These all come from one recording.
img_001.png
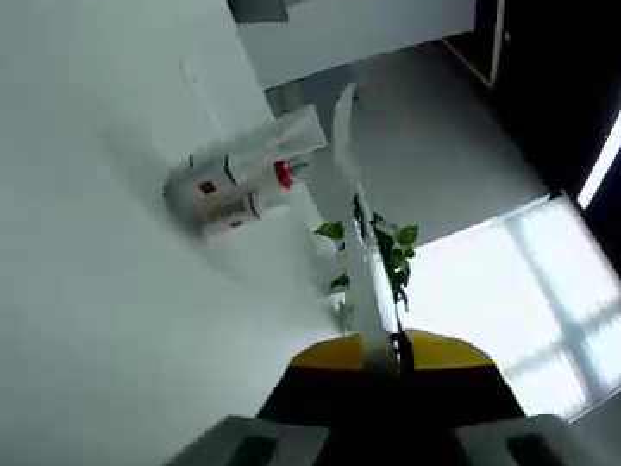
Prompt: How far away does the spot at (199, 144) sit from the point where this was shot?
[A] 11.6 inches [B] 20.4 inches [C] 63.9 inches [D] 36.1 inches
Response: B

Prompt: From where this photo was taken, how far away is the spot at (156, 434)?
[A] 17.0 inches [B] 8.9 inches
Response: B

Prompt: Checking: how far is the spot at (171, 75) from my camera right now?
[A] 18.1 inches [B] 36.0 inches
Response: A

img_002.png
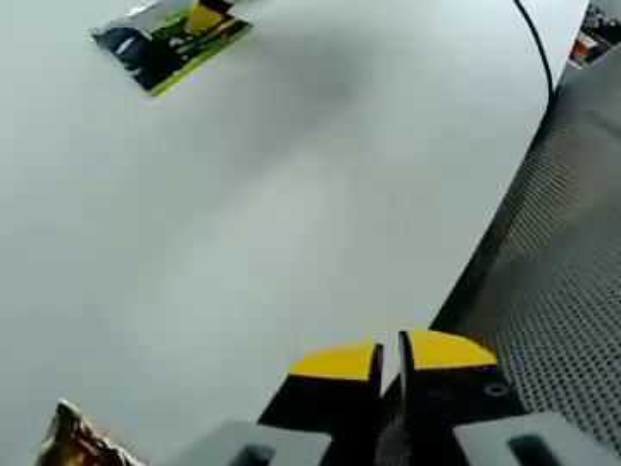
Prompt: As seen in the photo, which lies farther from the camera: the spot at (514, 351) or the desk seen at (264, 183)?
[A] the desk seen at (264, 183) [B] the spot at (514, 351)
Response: A

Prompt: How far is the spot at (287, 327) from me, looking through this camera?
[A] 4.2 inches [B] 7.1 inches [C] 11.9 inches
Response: B

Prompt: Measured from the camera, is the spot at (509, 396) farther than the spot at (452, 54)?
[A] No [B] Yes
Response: A

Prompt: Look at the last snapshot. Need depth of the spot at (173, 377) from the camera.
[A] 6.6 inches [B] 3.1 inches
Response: A

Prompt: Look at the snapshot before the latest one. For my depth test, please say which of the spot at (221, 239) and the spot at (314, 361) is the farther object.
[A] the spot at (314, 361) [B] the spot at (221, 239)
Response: B

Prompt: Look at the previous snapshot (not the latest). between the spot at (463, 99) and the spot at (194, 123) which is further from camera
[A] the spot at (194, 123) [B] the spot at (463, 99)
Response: B

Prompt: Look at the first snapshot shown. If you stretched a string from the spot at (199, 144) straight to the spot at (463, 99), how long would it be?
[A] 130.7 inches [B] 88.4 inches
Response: A

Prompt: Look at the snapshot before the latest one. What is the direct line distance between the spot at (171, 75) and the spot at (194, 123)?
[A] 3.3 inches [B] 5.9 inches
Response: A

